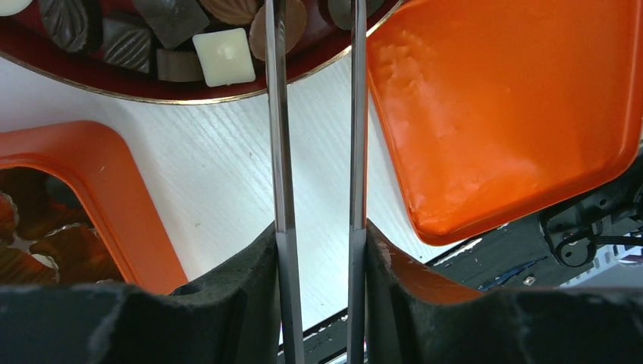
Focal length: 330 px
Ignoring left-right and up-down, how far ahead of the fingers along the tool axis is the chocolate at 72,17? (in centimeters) 8 cm
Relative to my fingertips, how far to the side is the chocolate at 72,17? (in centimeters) Left by 12 cm
